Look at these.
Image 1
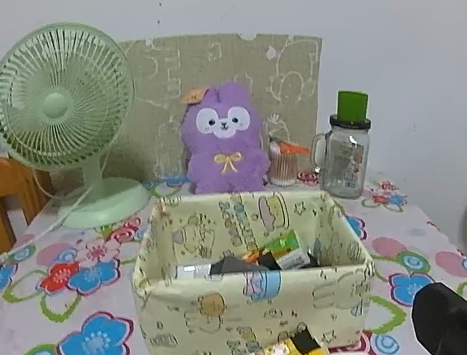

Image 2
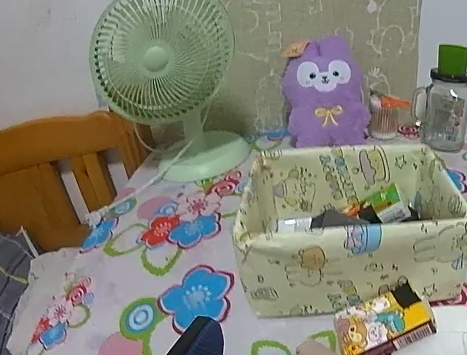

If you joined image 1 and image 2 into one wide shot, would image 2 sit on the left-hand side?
yes

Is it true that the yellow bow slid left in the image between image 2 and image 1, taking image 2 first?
yes

